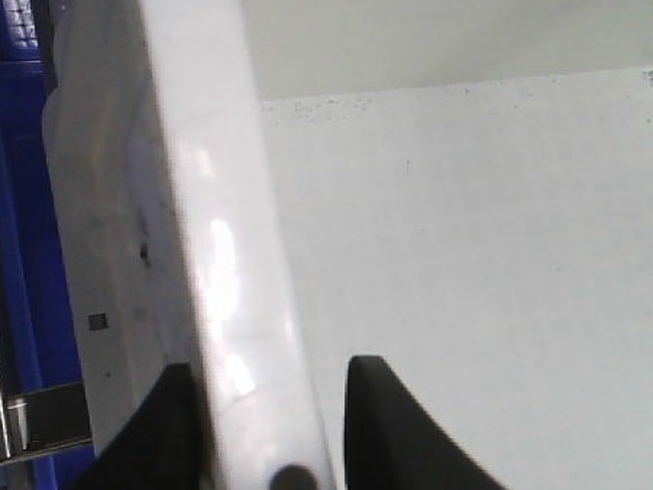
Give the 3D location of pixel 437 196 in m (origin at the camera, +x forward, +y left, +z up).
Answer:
(0.363, -0.055, 0.024)

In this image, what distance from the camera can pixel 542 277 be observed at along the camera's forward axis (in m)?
0.378

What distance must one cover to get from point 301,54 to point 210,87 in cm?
20.0

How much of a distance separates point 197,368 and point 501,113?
317mm

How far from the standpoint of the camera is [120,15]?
122 mm

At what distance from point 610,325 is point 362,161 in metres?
0.158

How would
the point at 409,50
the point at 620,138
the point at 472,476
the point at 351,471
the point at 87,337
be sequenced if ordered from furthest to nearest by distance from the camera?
the point at 620,138, the point at 409,50, the point at 87,337, the point at 351,471, the point at 472,476

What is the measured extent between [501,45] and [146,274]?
264 millimetres

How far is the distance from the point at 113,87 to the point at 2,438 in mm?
223

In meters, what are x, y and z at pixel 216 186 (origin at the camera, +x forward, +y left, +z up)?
(0.105, 0.016, 0.009)

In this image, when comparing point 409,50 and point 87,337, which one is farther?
point 409,50

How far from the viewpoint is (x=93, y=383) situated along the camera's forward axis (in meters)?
0.234

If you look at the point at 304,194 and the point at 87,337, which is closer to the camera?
the point at 87,337

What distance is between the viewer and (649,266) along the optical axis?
40.6 centimetres

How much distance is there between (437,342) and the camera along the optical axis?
13.62 inches

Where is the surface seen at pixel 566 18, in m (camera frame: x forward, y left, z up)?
(0.345, -0.112, 0.107)

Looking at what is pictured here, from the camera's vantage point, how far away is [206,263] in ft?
0.331

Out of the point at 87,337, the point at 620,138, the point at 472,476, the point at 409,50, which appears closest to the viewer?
the point at 472,476

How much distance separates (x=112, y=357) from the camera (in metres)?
0.209

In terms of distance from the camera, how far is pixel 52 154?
0.815 ft

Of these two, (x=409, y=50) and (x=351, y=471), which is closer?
(x=351, y=471)

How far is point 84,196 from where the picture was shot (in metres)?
0.226

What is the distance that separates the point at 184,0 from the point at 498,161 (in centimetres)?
29.3
